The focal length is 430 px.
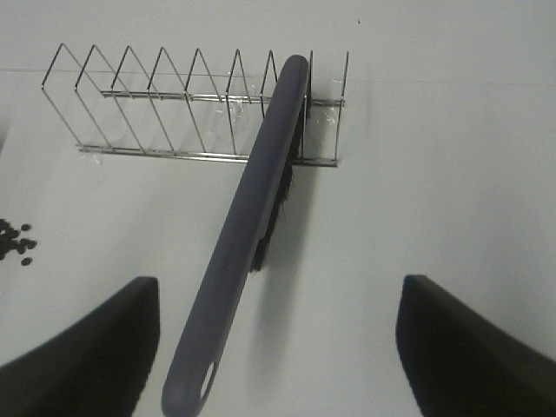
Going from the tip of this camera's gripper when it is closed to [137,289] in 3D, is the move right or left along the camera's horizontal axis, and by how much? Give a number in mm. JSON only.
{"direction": "left", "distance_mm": 34}

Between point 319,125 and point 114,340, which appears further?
point 319,125

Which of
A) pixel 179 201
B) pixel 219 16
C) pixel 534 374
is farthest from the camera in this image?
pixel 219 16

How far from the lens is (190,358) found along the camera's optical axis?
27.8 centimetres

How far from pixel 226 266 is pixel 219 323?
0.129ft

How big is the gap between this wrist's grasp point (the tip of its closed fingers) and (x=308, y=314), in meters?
0.306

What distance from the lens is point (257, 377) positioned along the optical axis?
0.393 metres

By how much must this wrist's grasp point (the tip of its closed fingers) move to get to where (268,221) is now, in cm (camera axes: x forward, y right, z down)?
(28.2, -0.9, -0.5)

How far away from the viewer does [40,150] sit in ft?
1.689

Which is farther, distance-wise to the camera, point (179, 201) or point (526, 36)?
point (526, 36)

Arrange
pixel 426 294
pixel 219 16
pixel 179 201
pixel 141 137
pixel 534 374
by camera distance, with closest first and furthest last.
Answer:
pixel 534 374 → pixel 426 294 → pixel 179 201 → pixel 141 137 → pixel 219 16

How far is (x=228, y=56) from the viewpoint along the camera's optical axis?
55.9cm

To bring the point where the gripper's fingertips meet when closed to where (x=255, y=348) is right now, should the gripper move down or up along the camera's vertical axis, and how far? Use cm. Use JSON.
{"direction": "down", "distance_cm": 11.3}

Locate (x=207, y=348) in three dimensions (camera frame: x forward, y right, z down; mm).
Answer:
(284, -46, 101)

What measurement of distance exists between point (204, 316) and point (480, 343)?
231mm

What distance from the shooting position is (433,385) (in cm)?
9.9

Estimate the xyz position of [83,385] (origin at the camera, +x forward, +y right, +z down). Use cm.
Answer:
(7.7, -3.4, 3.3)

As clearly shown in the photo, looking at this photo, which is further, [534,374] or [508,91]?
[508,91]

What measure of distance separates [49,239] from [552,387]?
0.490m

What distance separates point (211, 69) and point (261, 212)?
28.1cm

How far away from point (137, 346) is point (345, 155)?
40.5cm

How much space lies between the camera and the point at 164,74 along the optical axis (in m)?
0.553

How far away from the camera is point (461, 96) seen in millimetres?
506

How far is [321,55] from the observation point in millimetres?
549

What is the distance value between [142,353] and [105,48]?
1.838 feet

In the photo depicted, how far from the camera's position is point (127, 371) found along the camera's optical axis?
97mm

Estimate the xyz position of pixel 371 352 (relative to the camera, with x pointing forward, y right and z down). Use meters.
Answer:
(0.395, 0.084, 0.144)
